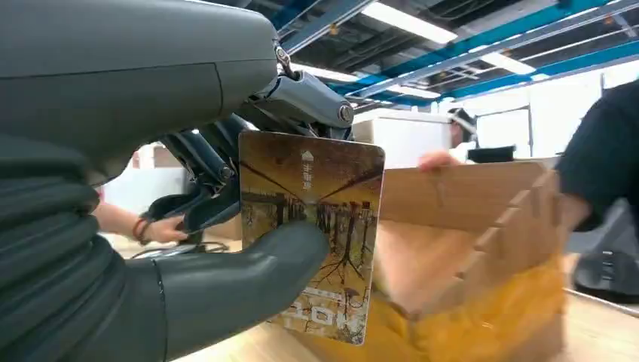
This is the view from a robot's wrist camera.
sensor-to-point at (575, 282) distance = 13.5 inches.
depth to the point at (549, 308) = 8.9 inches.
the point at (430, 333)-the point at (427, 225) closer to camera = The point at (430, 333).
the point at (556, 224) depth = 9.3 inches.
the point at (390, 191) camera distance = 15.0 inches.
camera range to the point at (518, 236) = 8.1 inches.
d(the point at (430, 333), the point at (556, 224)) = 5.8 inches.
